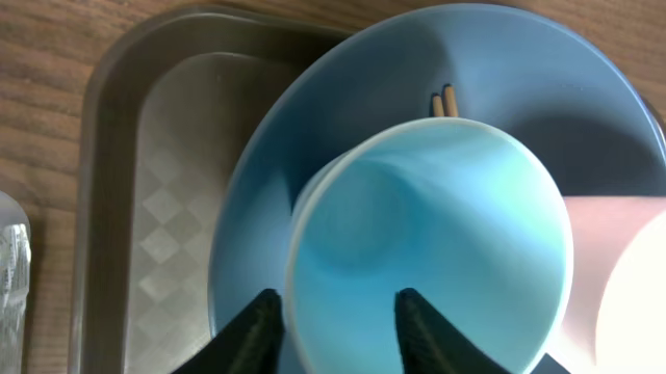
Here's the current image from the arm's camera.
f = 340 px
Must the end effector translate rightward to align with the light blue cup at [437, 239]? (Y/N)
Y
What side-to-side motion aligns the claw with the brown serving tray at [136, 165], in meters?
From here, 0.08 meters left.
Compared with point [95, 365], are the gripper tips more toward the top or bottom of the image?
The gripper tips are closer to the top edge than point [95, 365].
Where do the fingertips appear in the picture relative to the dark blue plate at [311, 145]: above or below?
The fingertips appear below the dark blue plate at [311, 145] in the picture.
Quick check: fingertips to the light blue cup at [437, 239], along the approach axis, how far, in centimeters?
Roughly 4 centimeters ahead of the tips.
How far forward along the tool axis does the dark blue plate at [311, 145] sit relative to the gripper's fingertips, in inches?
2 inches along the approach axis.
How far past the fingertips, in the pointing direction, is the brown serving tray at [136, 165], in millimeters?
About 61 millimeters along the axis.
